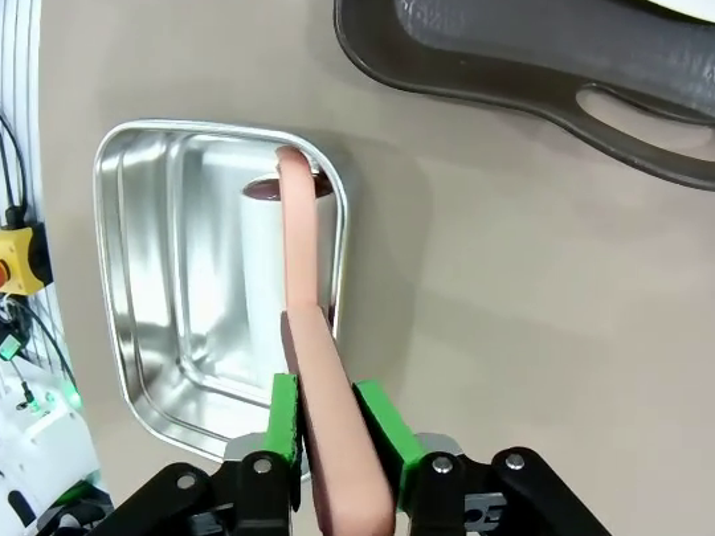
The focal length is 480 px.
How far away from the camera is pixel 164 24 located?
0.748 feet

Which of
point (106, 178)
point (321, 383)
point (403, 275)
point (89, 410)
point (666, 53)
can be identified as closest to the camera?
point (321, 383)

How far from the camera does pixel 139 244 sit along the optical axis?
24.3 cm

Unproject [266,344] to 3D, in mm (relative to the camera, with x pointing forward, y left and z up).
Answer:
(221, 43, -36)

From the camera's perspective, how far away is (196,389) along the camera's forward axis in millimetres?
293

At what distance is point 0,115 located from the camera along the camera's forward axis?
17.99 inches

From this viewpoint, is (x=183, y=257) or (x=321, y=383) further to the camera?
(x=183, y=257)

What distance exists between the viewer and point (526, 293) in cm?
23.0

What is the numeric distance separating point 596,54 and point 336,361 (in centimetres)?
16.8

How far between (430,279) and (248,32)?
0.16m

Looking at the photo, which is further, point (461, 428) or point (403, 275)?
point (461, 428)

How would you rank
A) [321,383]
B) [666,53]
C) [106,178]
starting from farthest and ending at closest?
1. [106,178]
2. [666,53]
3. [321,383]

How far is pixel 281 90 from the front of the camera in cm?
22.6

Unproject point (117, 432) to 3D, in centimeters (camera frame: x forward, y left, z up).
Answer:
(36.8, 21.0, -14.3)

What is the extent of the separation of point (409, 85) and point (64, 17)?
0.24 meters

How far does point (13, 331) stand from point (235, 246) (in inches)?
20.21

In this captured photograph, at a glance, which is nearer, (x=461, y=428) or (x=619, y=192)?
(x=619, y=192)

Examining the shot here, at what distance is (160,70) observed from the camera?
23.9 centimetres

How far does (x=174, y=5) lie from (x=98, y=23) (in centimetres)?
6.0

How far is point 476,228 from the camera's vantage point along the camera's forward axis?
226 millimetres

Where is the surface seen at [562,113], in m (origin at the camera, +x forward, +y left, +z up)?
(0.169, -0.079, 0.060)

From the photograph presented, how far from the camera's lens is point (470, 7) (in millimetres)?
186

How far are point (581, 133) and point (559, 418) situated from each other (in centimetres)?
16.3
